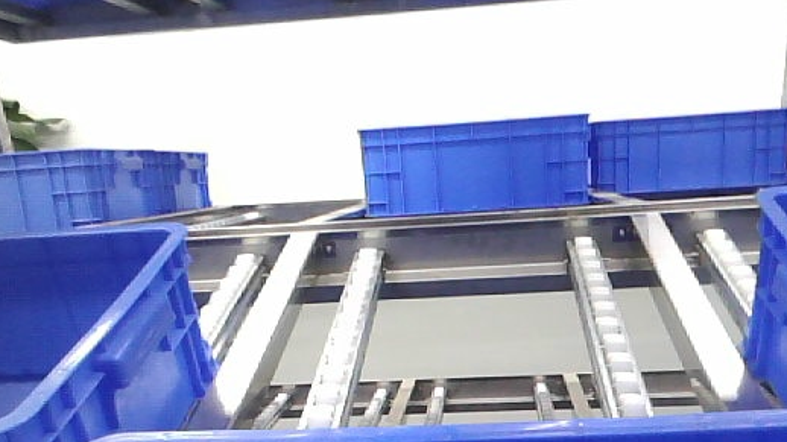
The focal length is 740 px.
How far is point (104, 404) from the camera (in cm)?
53.7
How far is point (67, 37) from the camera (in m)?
1.754
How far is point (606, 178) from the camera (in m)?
1.541
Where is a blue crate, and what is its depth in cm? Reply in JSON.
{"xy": [527, 163], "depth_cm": 129.9}
